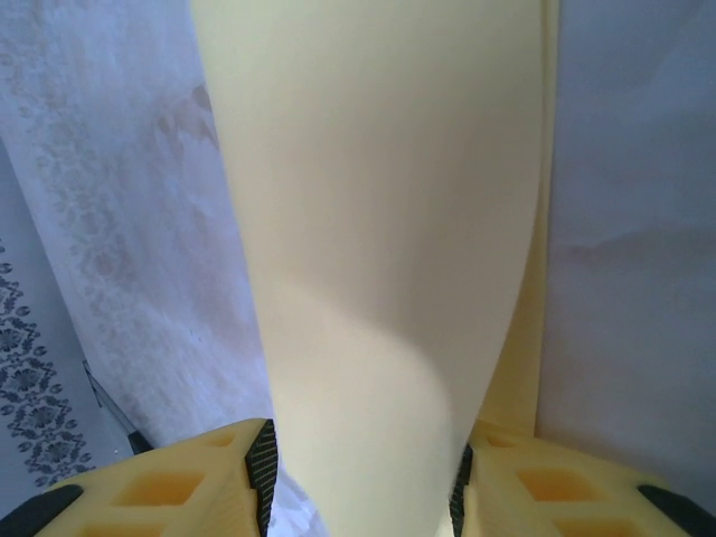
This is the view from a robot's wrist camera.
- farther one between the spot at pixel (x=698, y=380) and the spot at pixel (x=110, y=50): spot at pixel (x=110, y=50)
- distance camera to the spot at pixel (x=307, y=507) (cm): 19.0
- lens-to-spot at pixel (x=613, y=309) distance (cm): 6.9
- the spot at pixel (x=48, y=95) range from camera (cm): 27.8
